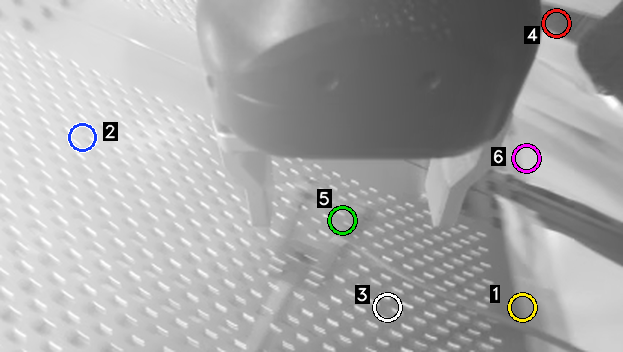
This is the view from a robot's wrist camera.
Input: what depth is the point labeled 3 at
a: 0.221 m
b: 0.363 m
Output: b
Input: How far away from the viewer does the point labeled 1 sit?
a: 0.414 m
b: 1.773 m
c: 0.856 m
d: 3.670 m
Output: a
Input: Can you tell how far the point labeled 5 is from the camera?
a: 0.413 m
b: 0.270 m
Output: a
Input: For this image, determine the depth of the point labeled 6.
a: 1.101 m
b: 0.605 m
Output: b
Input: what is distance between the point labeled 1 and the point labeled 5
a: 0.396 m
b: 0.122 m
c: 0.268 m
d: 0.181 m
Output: d
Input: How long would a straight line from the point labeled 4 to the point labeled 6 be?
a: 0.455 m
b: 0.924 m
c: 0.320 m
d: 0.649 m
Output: d
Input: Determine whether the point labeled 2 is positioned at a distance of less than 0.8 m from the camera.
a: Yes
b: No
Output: a
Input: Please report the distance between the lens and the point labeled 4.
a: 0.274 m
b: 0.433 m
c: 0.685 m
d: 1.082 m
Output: d
